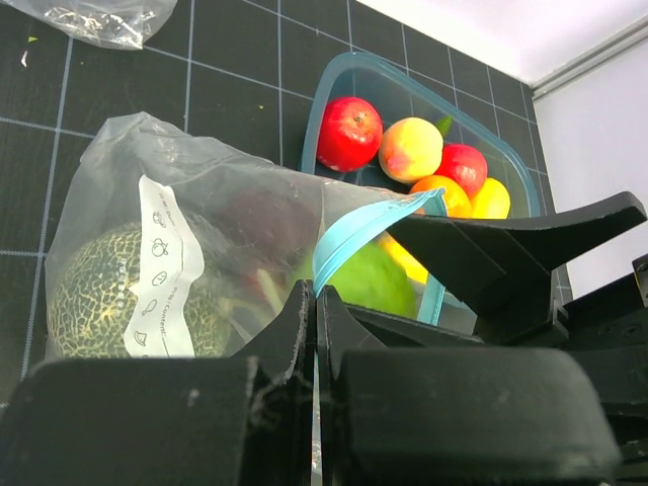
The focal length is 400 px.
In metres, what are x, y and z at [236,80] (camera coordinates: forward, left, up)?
(0.436, 0.098, 0.182)

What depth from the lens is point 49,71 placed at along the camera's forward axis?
0.34 m

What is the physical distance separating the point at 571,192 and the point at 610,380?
2.565 ft

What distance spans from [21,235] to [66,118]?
10.7 cm

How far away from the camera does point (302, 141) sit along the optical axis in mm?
463

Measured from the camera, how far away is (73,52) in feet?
1.16

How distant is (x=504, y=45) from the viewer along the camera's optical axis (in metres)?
0.71

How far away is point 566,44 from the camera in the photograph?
72.4 cm

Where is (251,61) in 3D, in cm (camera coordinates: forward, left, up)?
(45.3, 8.4, 21.0)

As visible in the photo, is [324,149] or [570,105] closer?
[324,149]

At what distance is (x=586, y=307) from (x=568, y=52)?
76.6cm

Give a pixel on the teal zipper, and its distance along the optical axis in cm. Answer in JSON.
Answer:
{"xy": [357, 229], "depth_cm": 13.4}

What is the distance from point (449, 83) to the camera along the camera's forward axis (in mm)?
652

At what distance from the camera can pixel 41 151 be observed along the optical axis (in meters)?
0.32

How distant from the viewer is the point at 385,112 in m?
0.48

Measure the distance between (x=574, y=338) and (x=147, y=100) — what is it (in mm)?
390

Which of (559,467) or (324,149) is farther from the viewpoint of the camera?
(324,149)

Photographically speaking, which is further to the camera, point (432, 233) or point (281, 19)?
point (281, 19)
